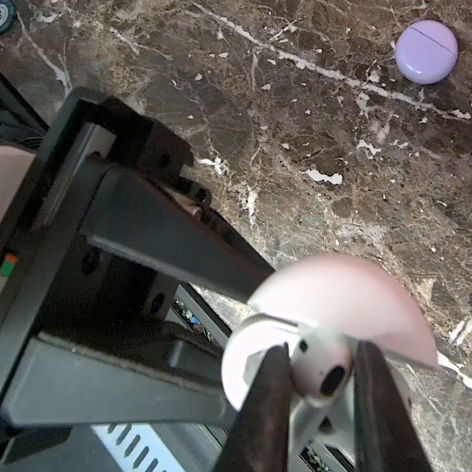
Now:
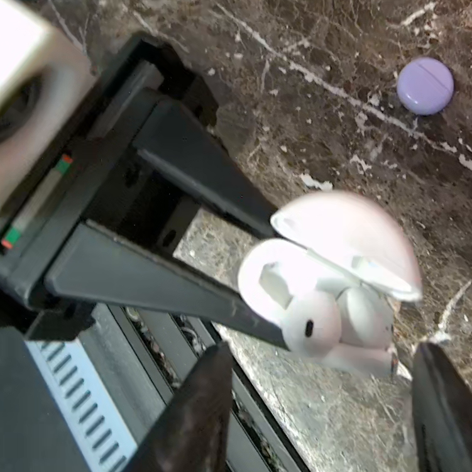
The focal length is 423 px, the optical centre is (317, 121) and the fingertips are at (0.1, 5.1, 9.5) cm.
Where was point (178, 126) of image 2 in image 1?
[133, 196]
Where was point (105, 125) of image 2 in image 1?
[50, 208]
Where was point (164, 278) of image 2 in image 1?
[138, 384]
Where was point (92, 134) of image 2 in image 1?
[36, 223]
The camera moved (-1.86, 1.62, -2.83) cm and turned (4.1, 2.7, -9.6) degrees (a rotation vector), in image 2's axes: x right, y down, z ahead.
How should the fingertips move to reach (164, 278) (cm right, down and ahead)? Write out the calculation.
In image 1: (138, 384)
Lens distortion: small
With the camera's turn undone = (138, 384) rotated by (-4.1, -2.7, 9.6) degrees = (57, 397)
Shift in y = 397 − 278 = 119 px
Pixels from centre = 397 − 121 = 276 px
Depth = (focal length × move down − pixels from centre × move ahead) / shift = (423 × 1.62 − 276 × (-2.83)) / 119 = (685.26 − (-781.08)) / 119 = 1466.34 / 119 = 12.3 cm
Right of the camera ≈ -4.5 cm
Down from the camera ≈ 4.3 cm
Offset = (right, down, depth) − fingertips = (-4.5, 4.3, 12.3) − (0.1, 5.1, 9.5) = (-4.6, -0.8, 2.8) cm
Would the fingertips close on that exact spot? no
